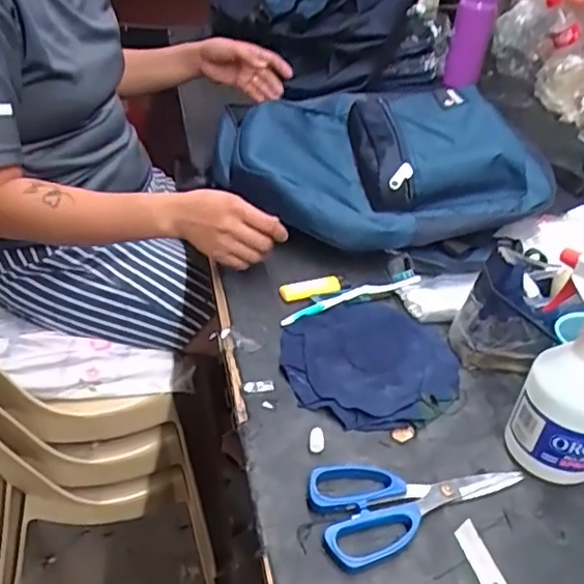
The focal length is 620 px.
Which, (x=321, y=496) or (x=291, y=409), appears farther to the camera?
(x=291, y=409)

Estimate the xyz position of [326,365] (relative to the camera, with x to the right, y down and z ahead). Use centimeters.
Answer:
(3.4, 7.1, 60.1)

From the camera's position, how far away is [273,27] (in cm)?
113.6

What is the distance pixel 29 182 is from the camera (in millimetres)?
687

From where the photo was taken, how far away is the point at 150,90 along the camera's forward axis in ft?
3.423

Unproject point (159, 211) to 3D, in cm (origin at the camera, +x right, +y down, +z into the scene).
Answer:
(-14.5, -8.8, 67.9)

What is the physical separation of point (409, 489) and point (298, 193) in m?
0.380

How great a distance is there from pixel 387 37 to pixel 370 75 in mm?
103

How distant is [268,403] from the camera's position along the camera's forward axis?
56.1 centimetres

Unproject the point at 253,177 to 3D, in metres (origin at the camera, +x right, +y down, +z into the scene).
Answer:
(-0.046, -0.136, 0.739)

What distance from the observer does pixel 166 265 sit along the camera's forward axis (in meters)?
0.860

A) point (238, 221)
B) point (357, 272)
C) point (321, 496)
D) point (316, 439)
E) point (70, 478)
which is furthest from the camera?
point (70, 478)

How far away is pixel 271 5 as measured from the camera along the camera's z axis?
1109 mm

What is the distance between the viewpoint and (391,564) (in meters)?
0.446

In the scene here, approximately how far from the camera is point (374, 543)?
45.6cm

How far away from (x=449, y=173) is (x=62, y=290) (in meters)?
0.522

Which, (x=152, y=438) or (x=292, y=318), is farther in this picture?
(x=152, y=438)

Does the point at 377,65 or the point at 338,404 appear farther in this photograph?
the point at 377,65

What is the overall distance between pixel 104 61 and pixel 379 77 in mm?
554

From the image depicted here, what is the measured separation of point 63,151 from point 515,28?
99.7 centimetres

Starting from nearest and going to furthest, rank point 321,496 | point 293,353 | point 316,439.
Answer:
point 321,496 → point 316,439 → point 293,353

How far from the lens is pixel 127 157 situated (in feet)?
2.861

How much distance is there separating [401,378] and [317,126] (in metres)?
0.479
